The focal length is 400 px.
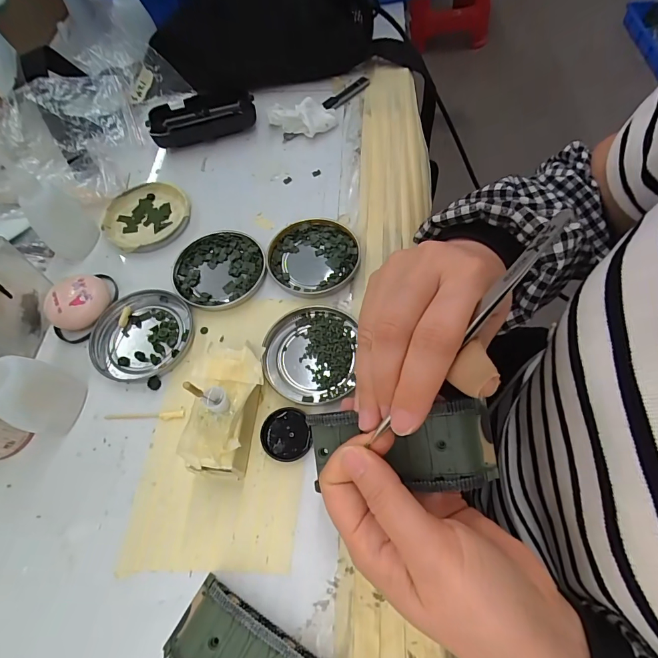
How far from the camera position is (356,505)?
19.3 centimetres

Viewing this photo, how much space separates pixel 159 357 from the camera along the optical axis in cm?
30.8

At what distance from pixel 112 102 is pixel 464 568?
53.1cm

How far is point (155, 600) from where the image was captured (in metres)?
0.235

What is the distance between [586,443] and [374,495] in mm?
111

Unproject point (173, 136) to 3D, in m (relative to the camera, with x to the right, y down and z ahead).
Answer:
(-0.164, -0.203, 0.417)

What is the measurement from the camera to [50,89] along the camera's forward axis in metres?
0.423

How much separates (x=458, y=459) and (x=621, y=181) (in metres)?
0.232

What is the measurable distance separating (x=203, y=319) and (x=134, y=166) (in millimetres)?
215

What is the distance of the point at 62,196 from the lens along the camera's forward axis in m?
0.337

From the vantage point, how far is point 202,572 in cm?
24.0

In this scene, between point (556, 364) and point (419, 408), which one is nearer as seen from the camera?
point (419, 408)

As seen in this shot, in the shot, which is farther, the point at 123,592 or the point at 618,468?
the point at 123,592

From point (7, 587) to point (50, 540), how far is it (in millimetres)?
32

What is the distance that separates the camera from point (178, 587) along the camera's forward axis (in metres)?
0.237

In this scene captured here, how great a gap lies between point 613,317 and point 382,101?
35.8 centimetres

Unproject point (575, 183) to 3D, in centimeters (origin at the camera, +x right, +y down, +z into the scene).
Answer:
(19.1, -11.3, 30.7)

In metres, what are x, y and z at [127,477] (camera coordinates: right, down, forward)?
(-0.137, 0.101, 0.270)

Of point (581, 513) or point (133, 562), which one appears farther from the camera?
point (133, 562)

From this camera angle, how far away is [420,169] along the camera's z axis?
0.395 metres

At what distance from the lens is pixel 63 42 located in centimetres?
55.9

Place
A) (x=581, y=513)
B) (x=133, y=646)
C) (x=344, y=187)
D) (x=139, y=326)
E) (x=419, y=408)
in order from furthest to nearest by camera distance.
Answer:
(x=344, y=187) > (x=139, y=326) > (x=133, y=646) > (x=581, y=513) > (x=419, y=408)

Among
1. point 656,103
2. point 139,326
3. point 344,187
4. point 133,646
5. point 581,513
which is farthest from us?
point 344,187
